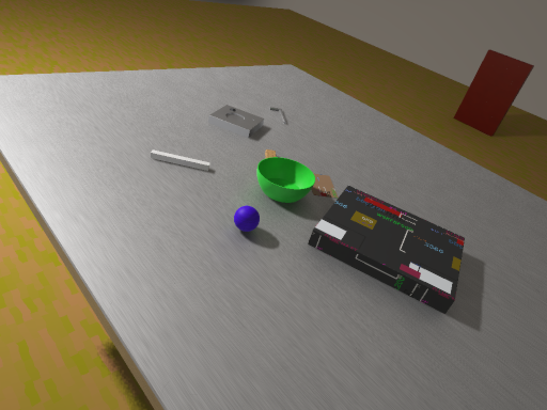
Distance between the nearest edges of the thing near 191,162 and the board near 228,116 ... 7.3 in
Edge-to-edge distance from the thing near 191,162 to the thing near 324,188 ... 8.3 in
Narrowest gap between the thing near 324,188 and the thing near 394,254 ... 0.4 in
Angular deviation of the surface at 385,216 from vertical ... 90°
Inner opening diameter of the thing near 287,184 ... 4.4 in
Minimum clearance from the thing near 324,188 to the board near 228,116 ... 7.0 in
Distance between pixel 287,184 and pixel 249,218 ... 7.9 in
